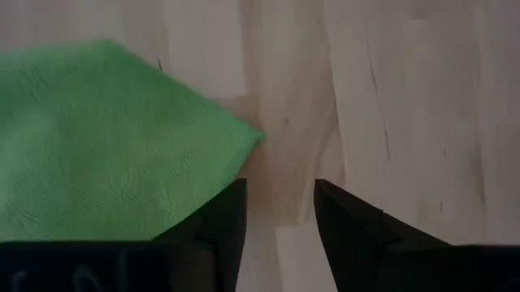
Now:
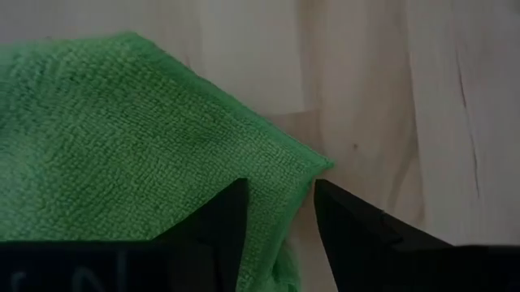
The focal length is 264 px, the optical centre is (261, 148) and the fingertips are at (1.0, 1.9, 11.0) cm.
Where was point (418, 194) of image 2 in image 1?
[339, 159]
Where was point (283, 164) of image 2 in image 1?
[229, 136]
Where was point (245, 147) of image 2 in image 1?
[198, 123]
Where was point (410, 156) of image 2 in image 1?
[331, 129]
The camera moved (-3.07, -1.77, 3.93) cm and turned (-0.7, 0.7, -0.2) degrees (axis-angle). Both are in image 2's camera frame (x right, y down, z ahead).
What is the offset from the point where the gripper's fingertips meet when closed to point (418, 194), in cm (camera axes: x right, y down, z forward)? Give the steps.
Same point in image 1: (339, 159)
Lens distortion: small
Corrected for the turn = (339, 159) rotated by (0.7, -0.7, 0.2) degrees = (335, 156)
Parallax in x = 335 - 418 = -83 px
Pixels from centre = 335 - 261 = 74 px
Depth = (focal length * move right - pixels from centre * move ahead) / parallax = (264 * (-3.07) - 74 * 3.93) / (-83) = (-810.48 - 290.82) / (-83) = -1101.3 / (-83) = 13.3 cm
Right of the camera = (x - centre x) * depth / focal length = (418 - 261) * 13.3 / 264 = 7.9 cm
Down from the camera = (y - centre y) * depth / focal length = (194 - 148) * 13.3 / 264 = 2.3 cm
From the fingertips = (right, down, depth) - fingertips = (7.9, 2.3, 13.3) - (1.0, 1.9, 11.0) = (6.9, 0.4, 2.3) cm
Between the fingers? no
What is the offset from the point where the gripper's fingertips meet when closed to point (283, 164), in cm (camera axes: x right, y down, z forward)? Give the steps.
Same point in image 1: (229, 136)
Lens distortion: small
Corrected for the turn = (229, 136) rotated by (0.7, -0.7, 0.2) degrees = (226, 133)
Parallax in x = 226 - 283 = -57 px
Pixels from centre = 226 - 261 = -35 px
Depth = (focal length * move right - pixels from centre * move ahead) / parallax = (264 * (-3.07) - (-35) * 3.93) / (-57) = (-810.48 - (-137.55)) / (-57) = -672.93 / (-57) = 11.8 cm
Right of the camera = (x - centre x) * depth / focal length = (283 - 261) * 11.8 / 264 = 1.0 cm
Down from the camera = (y - centre y) * depth / focal length = (164 - 148) * 11.8 / 264 = 0.7 cm
From the fingertips = (right, down, depth) - fingertips = (1.0, 0.7, 11.8) - (1.0, 1.9, 11.0) = (0.0, -1.2, 0.8) cm
Between the fingers? maybe
